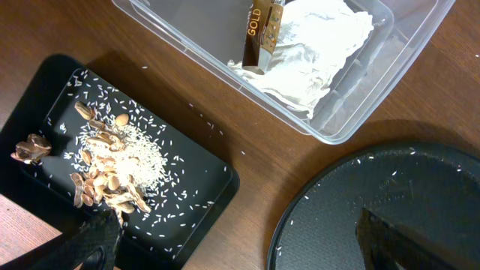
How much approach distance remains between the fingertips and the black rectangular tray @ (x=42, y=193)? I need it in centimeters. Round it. 18 centimetres
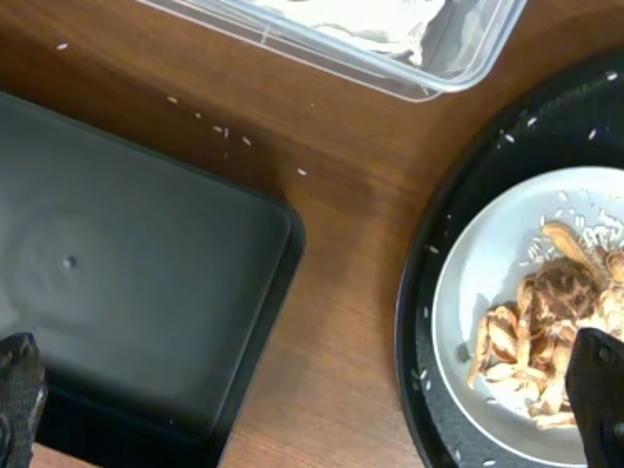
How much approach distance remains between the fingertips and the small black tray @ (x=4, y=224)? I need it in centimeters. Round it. 23 centimetres
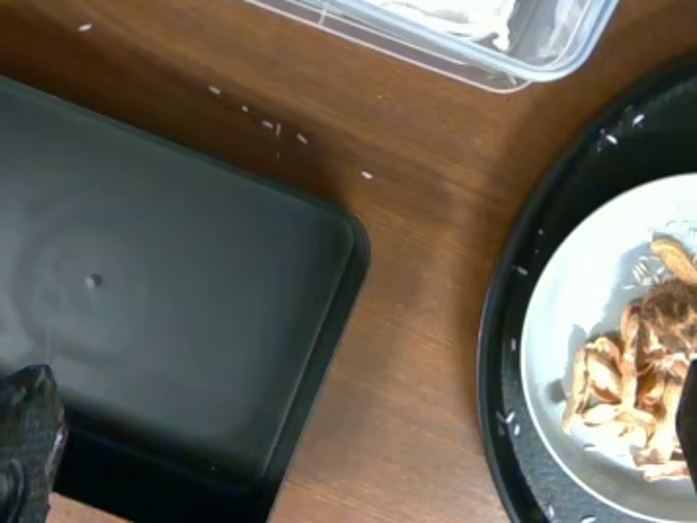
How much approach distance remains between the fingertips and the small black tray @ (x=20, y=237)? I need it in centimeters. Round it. 22 centimetres
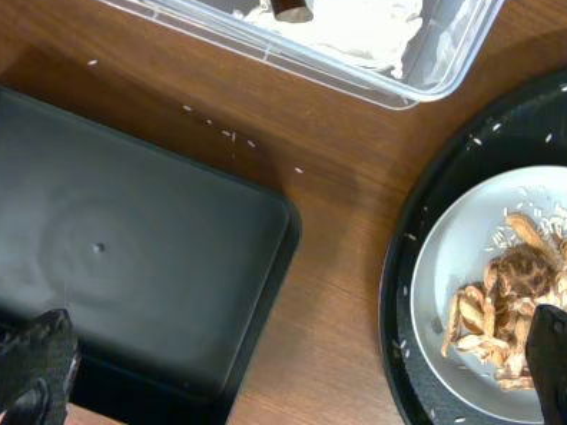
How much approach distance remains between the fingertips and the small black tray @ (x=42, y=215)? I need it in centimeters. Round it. 23 centimetres
